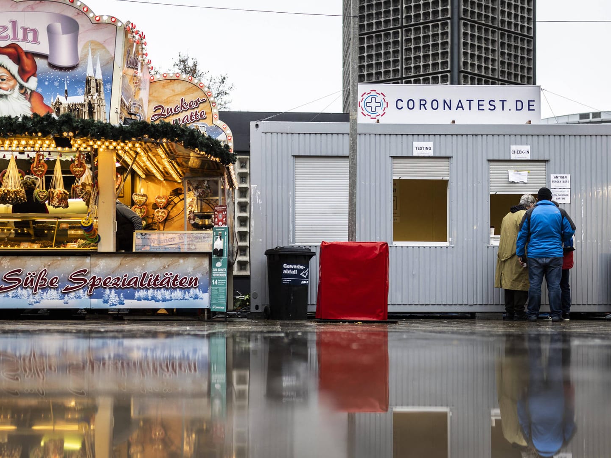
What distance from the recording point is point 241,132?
24685 mm

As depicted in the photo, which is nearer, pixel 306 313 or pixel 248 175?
pixel 306 313

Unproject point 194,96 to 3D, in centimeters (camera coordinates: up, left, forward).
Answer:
(316, 264, 1745)

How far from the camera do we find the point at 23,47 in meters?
12.4

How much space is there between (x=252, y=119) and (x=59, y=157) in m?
12.2

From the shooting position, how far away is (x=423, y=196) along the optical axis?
1795 centimetres

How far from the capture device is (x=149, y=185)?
57.4ft

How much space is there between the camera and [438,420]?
4.67 m

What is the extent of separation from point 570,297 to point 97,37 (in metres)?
9.76

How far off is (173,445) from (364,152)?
10994 mm

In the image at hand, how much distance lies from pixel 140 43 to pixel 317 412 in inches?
412

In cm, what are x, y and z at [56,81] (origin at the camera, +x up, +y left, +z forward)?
(249, 421, 1239)

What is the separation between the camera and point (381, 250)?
40.1 ft

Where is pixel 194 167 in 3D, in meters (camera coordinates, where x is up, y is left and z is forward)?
(1.33, 2.38, 15.80)

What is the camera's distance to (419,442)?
164 inches

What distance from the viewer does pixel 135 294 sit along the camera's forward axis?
489 inches

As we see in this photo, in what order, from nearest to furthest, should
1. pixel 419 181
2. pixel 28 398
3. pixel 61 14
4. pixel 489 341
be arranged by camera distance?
1. pixel 28 398
2. pixel 489 341
3. pixel 61 14
4. pixel 419 181

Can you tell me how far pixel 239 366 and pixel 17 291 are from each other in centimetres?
706

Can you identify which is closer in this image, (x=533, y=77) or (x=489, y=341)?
(x=489, y=341)

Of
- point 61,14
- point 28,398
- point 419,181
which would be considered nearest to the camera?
point 28,398

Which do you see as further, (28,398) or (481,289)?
(481,289)

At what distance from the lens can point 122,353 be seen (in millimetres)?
7418

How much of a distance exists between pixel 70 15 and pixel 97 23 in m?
0.48
